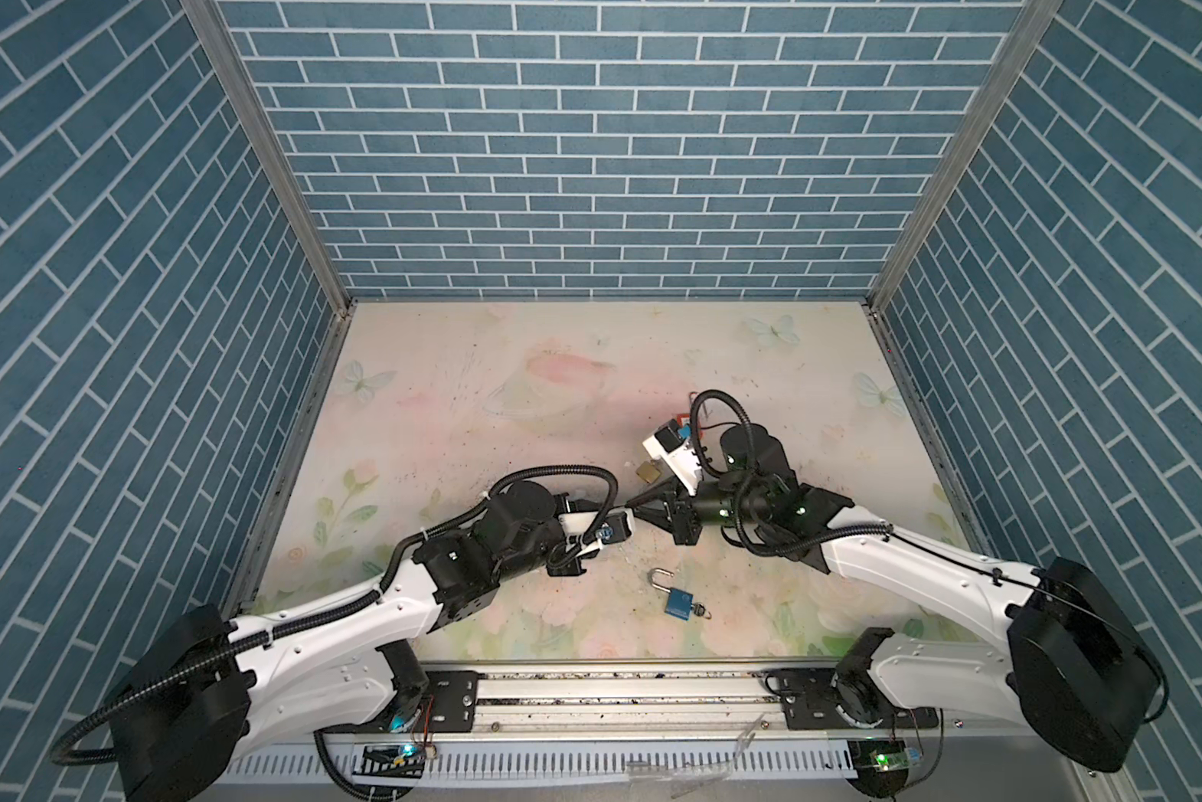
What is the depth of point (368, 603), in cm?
51.4
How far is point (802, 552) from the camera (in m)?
0.611
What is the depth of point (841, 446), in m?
1.018
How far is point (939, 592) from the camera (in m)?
0.499
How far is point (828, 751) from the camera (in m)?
0.723
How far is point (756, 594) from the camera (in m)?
0.847
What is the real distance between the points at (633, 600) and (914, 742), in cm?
38.9
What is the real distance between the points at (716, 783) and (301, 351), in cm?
99.5
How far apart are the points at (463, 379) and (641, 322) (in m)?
0.392
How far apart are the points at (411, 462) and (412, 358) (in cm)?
24.1
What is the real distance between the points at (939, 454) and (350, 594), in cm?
103.2
